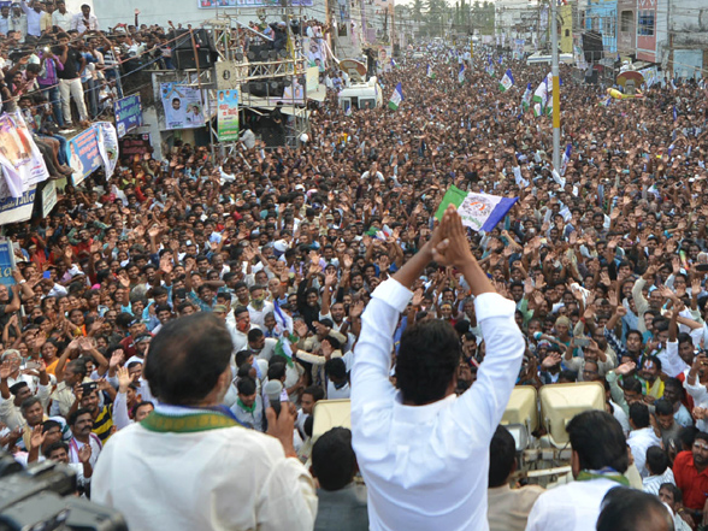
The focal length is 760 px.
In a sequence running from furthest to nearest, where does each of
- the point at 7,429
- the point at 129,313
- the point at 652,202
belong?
the point at 652,202 > the point at 129,313 > the point at 7,429

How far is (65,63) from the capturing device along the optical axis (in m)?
13.2

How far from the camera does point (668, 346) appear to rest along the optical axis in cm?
697

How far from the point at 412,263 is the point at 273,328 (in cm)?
616

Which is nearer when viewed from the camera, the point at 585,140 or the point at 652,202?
the point at 652,202

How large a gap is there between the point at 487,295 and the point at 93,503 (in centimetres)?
129

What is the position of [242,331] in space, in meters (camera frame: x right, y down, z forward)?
(-1.09, 0.63, 7.99)

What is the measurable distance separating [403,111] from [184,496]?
28008 mm

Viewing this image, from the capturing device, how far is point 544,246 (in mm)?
9932

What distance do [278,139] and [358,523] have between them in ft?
78.3

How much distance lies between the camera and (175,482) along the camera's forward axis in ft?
6.59

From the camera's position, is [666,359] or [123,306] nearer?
[666,359]

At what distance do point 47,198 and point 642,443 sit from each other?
30.5 ft

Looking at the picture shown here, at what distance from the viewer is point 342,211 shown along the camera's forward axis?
44.1ft

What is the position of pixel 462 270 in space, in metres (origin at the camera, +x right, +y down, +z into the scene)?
(0.37, 0.01, 2.54)

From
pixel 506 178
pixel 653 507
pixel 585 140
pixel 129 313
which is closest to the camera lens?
pixel 653 507

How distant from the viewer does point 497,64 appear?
57116mm

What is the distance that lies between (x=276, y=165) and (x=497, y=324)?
16.3 meters

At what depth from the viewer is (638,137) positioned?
19.1 metres

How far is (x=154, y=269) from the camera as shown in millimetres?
10347

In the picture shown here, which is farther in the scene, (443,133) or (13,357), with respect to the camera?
(443,133)

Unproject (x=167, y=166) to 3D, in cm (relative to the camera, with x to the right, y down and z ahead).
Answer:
(-420, -232, 1788)

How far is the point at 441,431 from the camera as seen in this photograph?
7.41ft
